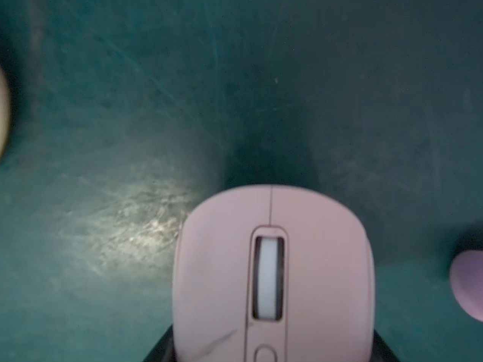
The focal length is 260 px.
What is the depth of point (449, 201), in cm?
11.4
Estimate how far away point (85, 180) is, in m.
0.099
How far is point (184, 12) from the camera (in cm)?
8.4
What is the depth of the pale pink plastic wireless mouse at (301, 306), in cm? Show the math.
Physical span ≈ 6.0 cm
Opposite edges: (173, 306), (373, 306)
Apparent span = 373 - 173 = 200 px
Distance from the camera = focal length · physical span / apparent span = 260 · 6.0 / 200 = 7.8 cm
